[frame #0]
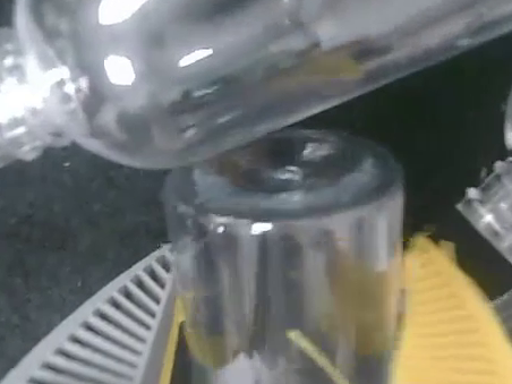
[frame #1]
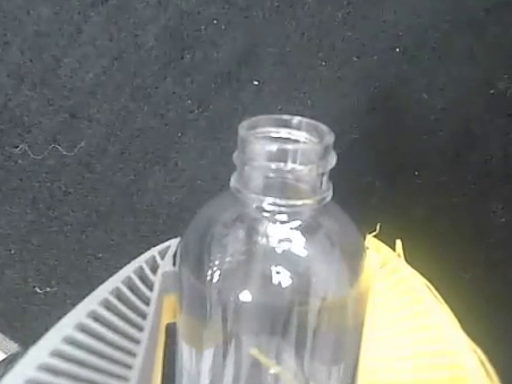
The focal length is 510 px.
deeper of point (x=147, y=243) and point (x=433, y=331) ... point (x=147, y=243)
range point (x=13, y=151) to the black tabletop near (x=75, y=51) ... 4.4 cm
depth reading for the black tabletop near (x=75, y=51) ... 16.9 cm
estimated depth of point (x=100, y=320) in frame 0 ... 9.9 cm
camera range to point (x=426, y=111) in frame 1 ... 16.8 cm
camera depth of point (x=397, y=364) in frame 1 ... 9.1 cm
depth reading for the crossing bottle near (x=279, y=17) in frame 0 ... 7.6 cm
